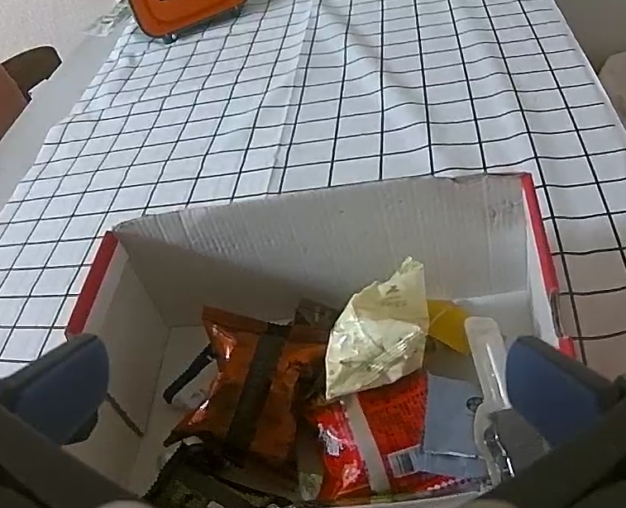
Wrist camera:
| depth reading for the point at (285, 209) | 38.9 cm |
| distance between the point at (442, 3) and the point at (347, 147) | 34.1 cm |
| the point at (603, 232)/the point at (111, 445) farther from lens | The point at (603, 232) |
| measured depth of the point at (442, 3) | 79.1 cm |
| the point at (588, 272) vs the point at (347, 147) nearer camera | The point at (588, 272) |
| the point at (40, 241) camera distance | 61.5 cm |
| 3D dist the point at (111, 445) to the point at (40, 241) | 32.2 cm |
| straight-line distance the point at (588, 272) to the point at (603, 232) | 4.3 cm |
